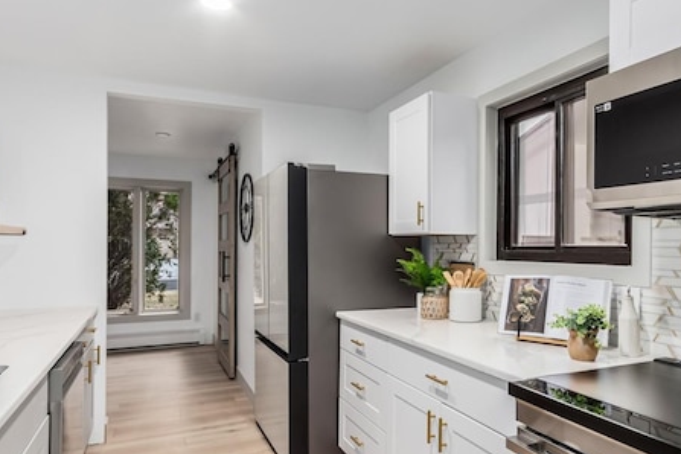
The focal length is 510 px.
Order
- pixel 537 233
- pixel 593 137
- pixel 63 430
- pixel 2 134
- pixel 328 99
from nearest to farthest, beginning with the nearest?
pixel 593 137 → pixel 63 430 → pixel 537 233 → pixel 2 134 → pixel 328 99

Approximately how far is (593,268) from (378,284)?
4.28ft

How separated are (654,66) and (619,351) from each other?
1.04 m

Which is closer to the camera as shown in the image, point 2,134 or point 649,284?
point 649,284

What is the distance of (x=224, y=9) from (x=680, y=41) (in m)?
1.90

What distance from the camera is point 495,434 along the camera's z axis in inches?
62.2

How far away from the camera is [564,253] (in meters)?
2.31

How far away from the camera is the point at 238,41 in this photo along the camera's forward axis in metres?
2.83

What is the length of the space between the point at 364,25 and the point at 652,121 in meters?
1.61

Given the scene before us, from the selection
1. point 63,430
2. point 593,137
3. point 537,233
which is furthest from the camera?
point 537,233

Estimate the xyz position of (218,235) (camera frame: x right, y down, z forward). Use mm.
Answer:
(-1462, 100, 6261)

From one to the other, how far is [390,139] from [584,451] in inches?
85.5

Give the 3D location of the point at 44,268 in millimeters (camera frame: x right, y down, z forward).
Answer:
(-1845, 262, 3319)

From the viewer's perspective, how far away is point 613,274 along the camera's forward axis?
1944mm

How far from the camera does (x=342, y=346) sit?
2.95 meters

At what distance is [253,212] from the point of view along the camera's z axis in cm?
396

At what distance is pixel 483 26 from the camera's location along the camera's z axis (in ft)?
8.35

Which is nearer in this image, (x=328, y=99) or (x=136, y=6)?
(x=136, y=6)

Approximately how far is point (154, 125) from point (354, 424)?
3359 millimetres

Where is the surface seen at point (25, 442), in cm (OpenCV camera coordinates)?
(-93, 64, 158)

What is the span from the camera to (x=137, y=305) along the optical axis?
6670mm

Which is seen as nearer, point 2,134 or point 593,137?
point 593,137

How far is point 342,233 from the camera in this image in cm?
298
